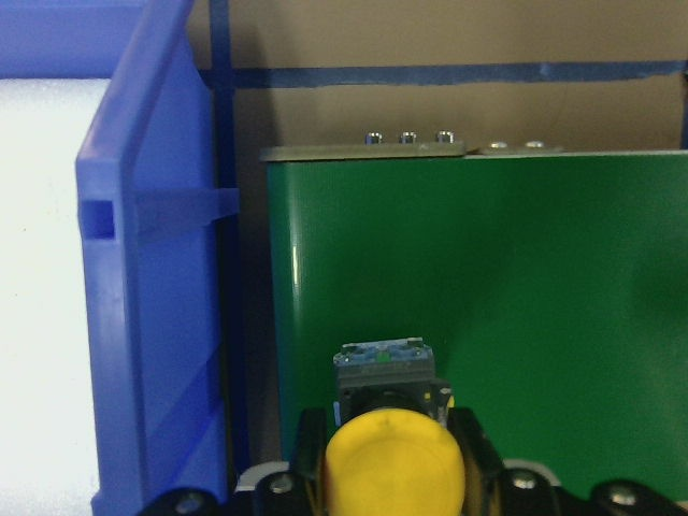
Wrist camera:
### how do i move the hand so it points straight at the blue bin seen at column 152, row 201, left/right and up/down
7.2cm to the left, then 7.6cm up

